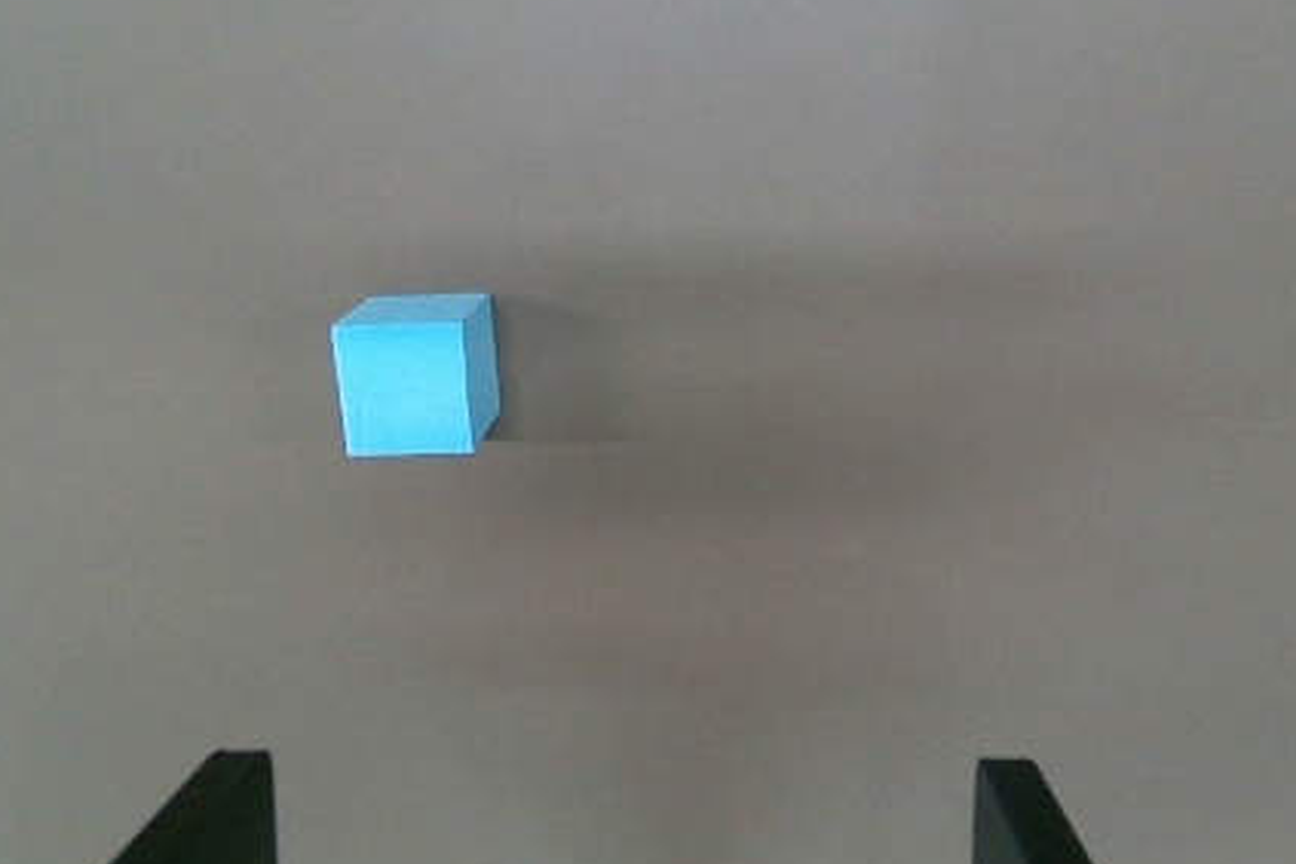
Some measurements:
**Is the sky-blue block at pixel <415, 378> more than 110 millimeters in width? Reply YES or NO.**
NO

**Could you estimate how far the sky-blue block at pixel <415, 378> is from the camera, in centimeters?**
52.9 centimeters

